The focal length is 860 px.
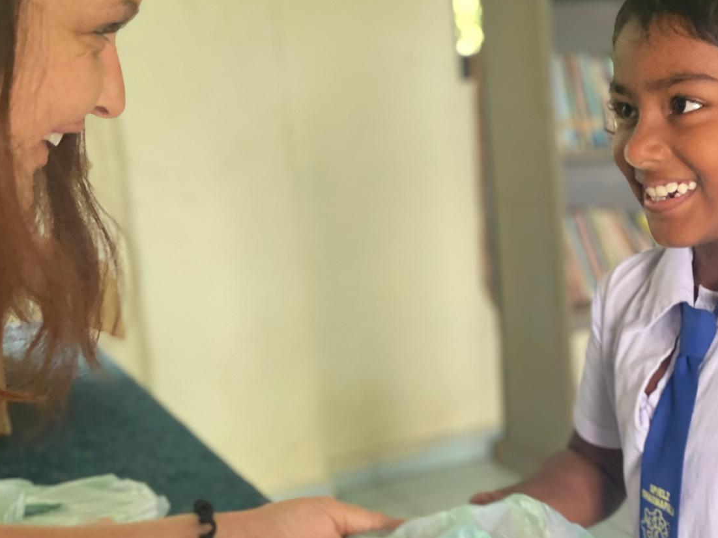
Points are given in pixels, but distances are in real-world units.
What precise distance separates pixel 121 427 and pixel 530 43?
4.96ft

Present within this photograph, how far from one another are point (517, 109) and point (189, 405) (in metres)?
1.21

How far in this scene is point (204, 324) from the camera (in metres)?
2.32

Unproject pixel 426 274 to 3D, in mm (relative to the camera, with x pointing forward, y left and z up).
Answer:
(2695, -208, -19)

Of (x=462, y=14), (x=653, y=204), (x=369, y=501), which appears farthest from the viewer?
(x=462, y=14)

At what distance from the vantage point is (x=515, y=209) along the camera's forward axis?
2.44 m

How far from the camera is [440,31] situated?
8.40 ft

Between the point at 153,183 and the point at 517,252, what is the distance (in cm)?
102

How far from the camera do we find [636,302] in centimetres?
89

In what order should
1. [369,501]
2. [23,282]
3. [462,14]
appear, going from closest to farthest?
[23,282] → [369,501] → [462,14]

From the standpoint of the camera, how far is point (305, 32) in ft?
7.89

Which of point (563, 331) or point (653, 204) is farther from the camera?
point (563, 331)

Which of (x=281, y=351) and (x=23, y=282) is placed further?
(x=281, y=351)

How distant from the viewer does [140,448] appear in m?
1.18

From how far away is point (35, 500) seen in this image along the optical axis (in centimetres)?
97

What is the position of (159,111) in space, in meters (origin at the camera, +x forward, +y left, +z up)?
(2.13, 0.50, 0.39)

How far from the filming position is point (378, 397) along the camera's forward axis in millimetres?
2695

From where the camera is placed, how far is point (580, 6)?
7.68ft

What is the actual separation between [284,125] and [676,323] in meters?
1.65

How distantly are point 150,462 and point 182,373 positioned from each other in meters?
1.22

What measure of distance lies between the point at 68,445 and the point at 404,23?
1705 millimetres

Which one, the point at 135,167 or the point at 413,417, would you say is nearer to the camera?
the point at 135,167

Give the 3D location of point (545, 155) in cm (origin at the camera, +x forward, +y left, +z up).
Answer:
(227, -48, 29)
